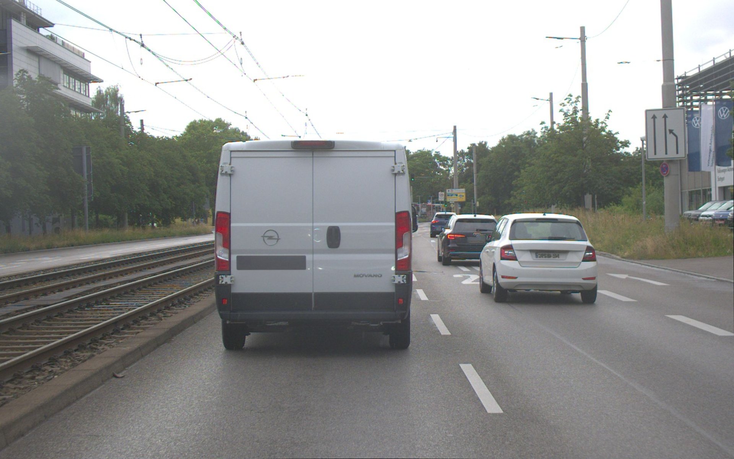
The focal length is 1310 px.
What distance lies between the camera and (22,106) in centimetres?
7399

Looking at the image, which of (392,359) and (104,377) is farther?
(392,359)

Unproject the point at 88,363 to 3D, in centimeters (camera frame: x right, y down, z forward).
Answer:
(-270, 134, 1277)

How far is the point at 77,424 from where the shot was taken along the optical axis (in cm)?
924

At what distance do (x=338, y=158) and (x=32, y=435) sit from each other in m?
4.85

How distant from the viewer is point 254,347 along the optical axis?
12577 millimetres

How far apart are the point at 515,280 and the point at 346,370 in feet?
25.7

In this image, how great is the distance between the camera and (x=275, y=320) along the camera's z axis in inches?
499

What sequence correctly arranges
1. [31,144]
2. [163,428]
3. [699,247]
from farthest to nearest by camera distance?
[31,144], [699,247], [163,428]

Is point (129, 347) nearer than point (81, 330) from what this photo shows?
Yes

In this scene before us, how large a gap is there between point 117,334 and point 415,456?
27.3ft

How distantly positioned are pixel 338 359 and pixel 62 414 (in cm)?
407

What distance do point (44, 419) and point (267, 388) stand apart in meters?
2.44

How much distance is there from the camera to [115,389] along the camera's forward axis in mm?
11021

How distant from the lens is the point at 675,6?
4114 centimetres

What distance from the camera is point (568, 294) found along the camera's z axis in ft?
65.9

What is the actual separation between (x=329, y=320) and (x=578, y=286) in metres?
8.46

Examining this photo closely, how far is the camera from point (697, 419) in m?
9.43

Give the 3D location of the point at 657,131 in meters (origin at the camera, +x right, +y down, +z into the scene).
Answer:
(9.22, -2.93, 41.27)

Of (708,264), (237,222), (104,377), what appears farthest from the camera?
(708,264)

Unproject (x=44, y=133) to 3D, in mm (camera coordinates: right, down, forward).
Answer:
(-18502, -5262, 75830)

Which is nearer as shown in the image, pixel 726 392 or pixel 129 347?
pixel 726 392

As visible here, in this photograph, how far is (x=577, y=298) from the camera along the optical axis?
20.0m
